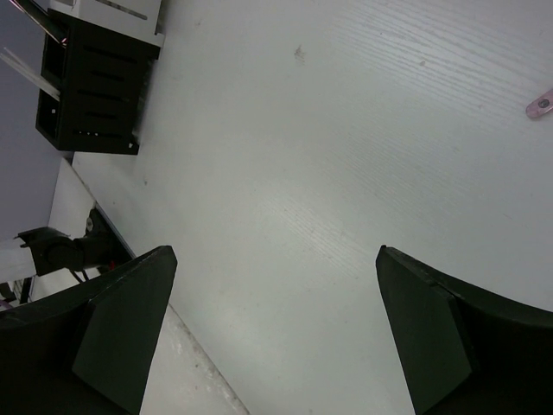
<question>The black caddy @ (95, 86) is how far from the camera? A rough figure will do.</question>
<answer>The depth is 20 inches.</answer>
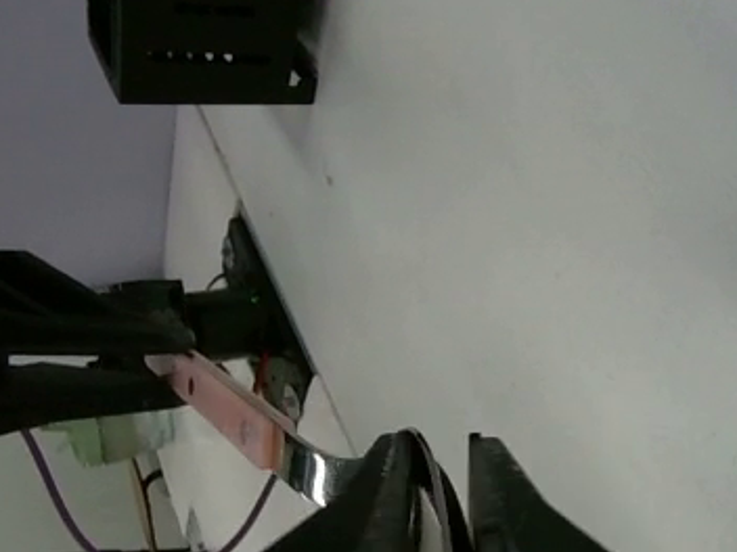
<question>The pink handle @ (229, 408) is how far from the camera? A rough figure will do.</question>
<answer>The depth is 8 inches.</answer>
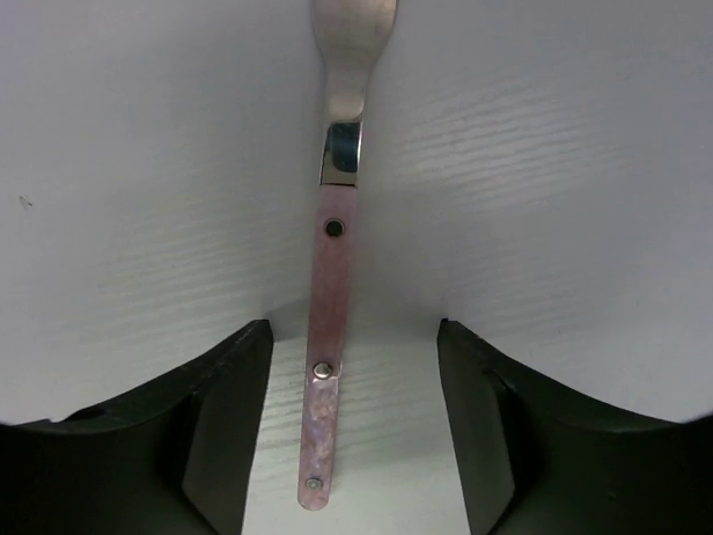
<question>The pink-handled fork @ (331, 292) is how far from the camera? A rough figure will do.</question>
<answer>The depth is 6 inches.</answer>
